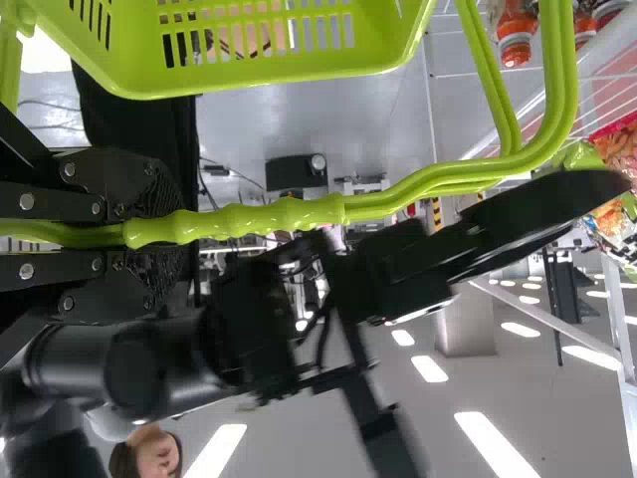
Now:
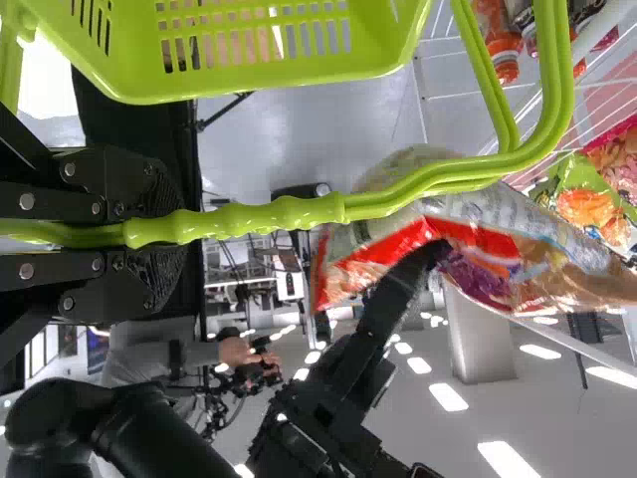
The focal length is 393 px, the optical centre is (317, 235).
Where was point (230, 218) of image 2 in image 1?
moved
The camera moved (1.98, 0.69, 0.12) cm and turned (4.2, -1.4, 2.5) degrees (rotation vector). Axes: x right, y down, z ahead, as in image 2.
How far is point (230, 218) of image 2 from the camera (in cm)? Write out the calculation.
Same point in image 1: it moved, so can't triangulate
Depth ≈ 14.8 cm
